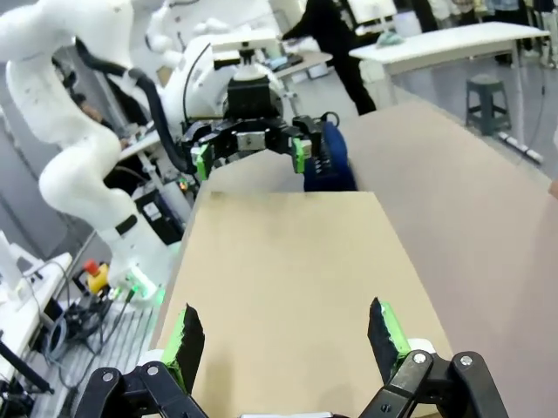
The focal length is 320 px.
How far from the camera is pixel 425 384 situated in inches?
3.81

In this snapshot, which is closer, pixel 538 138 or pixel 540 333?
pixel 540 333

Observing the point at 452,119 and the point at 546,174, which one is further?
the point at 452,119

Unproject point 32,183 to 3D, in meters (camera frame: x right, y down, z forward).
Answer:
(-2.607, -0.353, 2.622)

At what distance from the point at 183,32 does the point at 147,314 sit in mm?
5470

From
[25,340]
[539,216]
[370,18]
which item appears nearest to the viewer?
[539,216]

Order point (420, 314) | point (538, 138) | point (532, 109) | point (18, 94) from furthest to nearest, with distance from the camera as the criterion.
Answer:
point (532, 109)
point (538, 138)
point (18, 94)
point (420, 314)

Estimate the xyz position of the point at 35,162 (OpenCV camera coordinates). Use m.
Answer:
(-2.634, -0.587, 2.670)

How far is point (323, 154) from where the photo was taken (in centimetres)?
46.8

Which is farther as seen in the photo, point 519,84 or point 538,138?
point 538,138

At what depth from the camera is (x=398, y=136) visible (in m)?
0.616

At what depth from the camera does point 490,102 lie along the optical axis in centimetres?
183.7

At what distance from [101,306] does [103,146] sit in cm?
39.6

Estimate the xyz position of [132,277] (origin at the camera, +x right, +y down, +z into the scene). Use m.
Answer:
(-0.336, 0.139, 0.664)

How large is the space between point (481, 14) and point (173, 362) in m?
4.983

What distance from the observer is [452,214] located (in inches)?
15.11

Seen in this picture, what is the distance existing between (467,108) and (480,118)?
0.201 metres

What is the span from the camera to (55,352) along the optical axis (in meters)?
0.591

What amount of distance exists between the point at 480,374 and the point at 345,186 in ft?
1.261

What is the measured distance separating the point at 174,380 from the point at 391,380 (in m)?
0.076

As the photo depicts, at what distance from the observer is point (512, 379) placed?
0.631 ft

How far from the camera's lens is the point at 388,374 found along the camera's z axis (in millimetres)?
115

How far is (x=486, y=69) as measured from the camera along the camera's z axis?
3121mm
